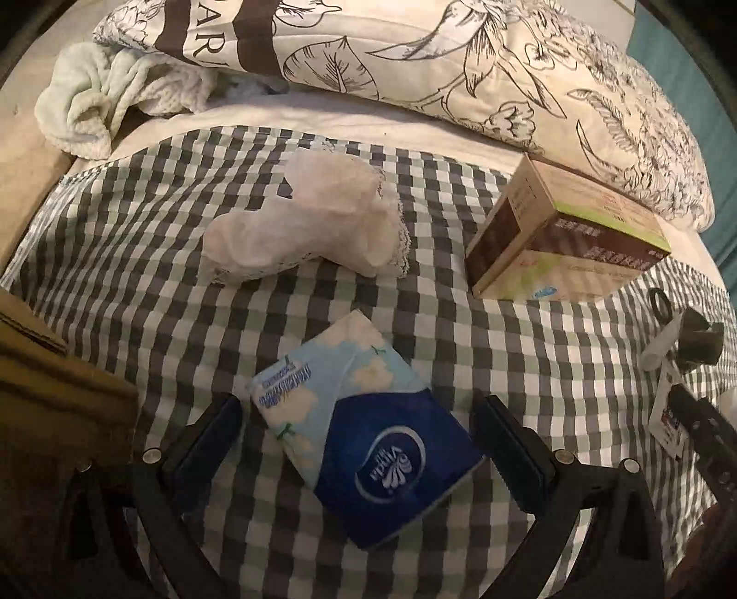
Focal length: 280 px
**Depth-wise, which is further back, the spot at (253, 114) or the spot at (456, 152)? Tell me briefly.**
The spot at (253, 114), I'd say.

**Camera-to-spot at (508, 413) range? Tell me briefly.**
Looks like 88 mm.

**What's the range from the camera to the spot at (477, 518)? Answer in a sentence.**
The camera is 84 mm from the spot at (477, 518).

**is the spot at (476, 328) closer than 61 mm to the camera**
Nope

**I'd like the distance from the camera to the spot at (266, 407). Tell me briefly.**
About 90 mm from the camera.

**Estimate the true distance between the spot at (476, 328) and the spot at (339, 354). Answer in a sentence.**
It's about 68 mm.

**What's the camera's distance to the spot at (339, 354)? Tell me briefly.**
Depth: 96 mm.

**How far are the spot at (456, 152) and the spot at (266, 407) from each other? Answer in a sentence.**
I'd say 238 mm.

